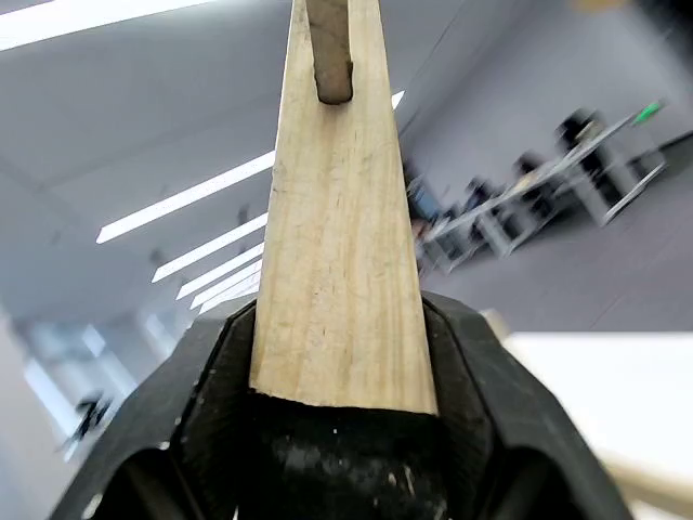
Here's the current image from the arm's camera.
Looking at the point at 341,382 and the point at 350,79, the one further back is the point at 350,79.
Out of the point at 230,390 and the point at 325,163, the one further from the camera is the point at 325,163.
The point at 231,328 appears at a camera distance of 7.1cm.
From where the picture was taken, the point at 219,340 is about 6.6cm away.
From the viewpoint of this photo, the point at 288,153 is 10.2cm away.
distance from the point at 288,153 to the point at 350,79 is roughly 3.2cm
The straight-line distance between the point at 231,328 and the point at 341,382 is 2.6cm.
